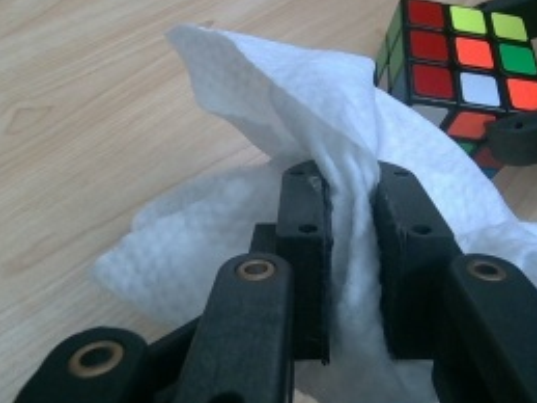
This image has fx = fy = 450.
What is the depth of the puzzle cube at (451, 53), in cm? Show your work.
Physical size ≈ 6.3 cm
Edge pixels: (397, 9), (519, 109)
Size in pixels = √((519 - 397)² + (109 - 9)²) = 158 px
Depth = focal length · physical size / size in pixels = 450 · 6.3 / 158 = 17.9 cm
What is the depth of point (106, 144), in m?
0.20
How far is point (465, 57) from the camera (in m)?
0.17
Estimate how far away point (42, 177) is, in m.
0.18
